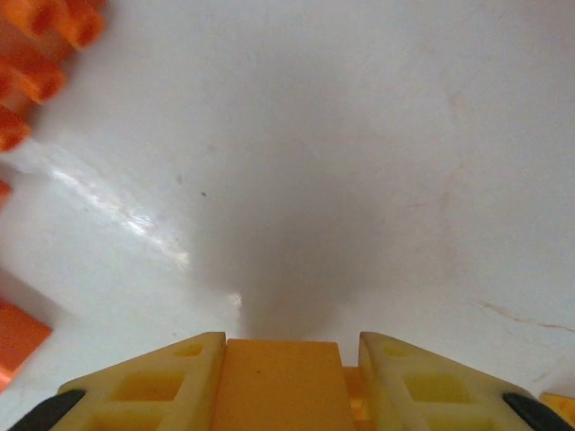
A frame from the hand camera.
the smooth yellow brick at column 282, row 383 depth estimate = 8.1 centimeters.
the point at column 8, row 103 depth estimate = 8.3 centimeters.
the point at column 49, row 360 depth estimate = 11.7 centimeters.
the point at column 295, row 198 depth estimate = 10.2 centimeters.
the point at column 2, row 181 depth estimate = 9.9 centimeters.
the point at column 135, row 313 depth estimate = 11.2 centimeters.
